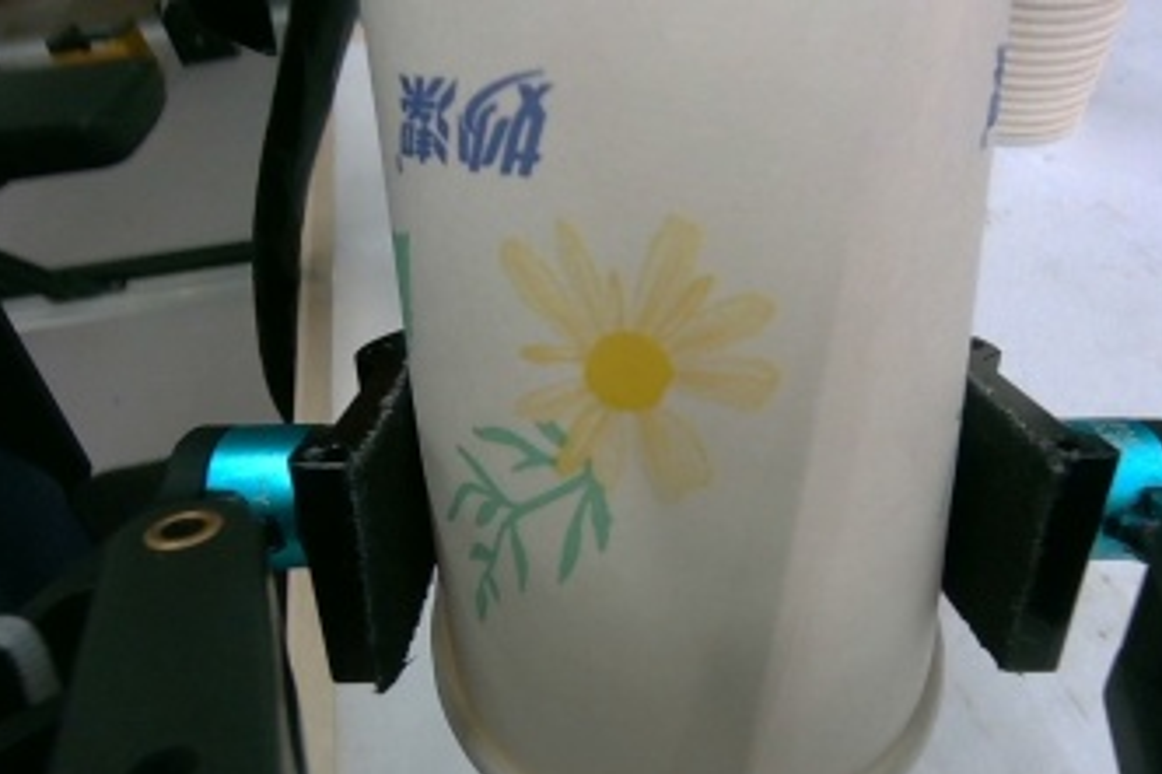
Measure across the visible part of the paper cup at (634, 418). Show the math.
Real size ≈ 5.6 cm
Edges: (421, 418), (957, 418)
Apparent size = 957 - 421 = 536 px
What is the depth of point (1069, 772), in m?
0.16
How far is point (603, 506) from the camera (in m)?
0.07
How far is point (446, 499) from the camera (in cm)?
8.2
